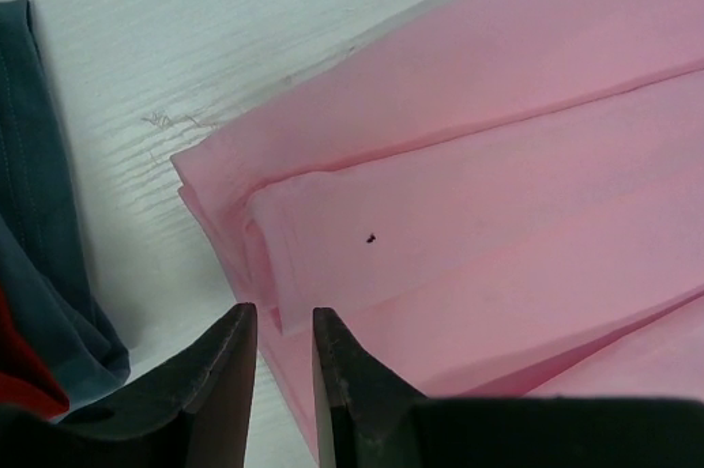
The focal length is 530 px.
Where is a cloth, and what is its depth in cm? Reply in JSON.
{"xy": [504, 187], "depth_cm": 21.2}
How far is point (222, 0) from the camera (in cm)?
19.2
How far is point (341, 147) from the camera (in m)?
0.201
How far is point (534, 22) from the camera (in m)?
0.198
